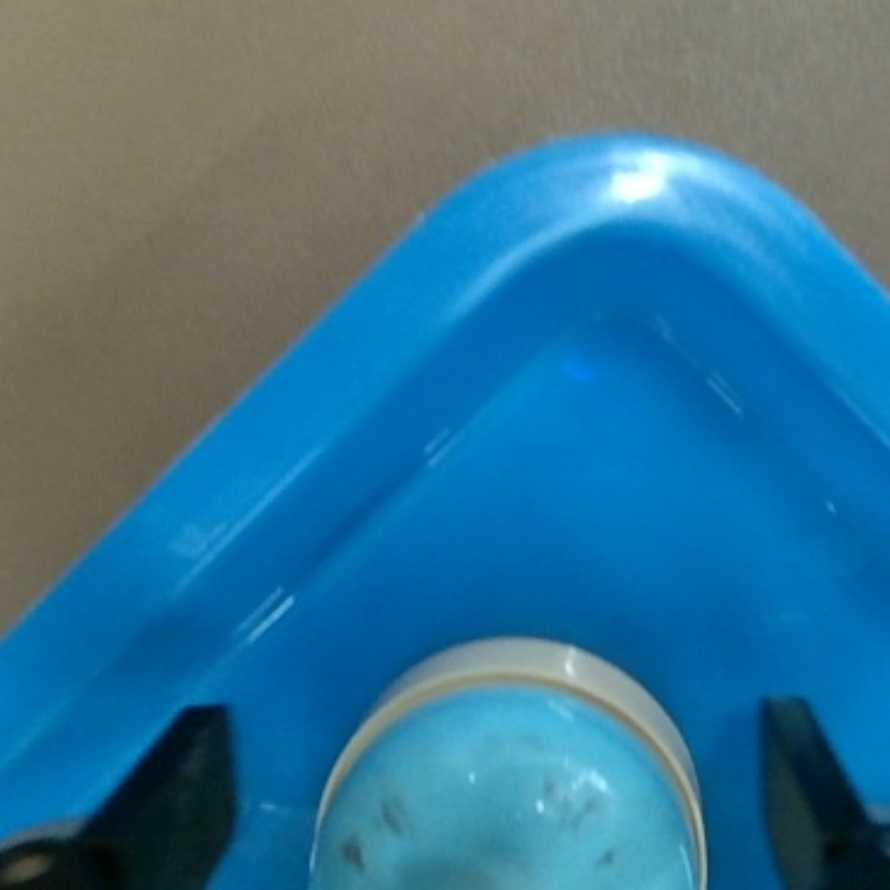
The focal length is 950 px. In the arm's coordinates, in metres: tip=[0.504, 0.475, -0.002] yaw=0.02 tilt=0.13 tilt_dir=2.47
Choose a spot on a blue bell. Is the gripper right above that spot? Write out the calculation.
Blue bell: pixel (505, 818)
Spot straight below the gripper: (496, 722)
Offset right in the image ≈ 0.006 m
Offset up in the image ≈ 0.001 m
Image right, in the arm's axes = (cos(yaw), sin(yaw)) = (cos(0.02), sin(0.02)) = (1.000, 0.020)
Image up, in the arm's axes = (-sin(yaw), cos(yaw)) = (-0.020, 1.000)
Move = offset right × image right + offset up × image up = 0.006 × (1.000, 0.020) + 0.001 × (-0.020, 1.000) = (0.006, 0.001) m
Goal = tip + move = (0.504, 0.475) + (0.006, 0.001) = (0.510, 0.476) m
Distance to move = √(0.006² + 0.001²) = 0.006 m
Lined up (within 0.02 m)? 0.006 < 0.02, so yes
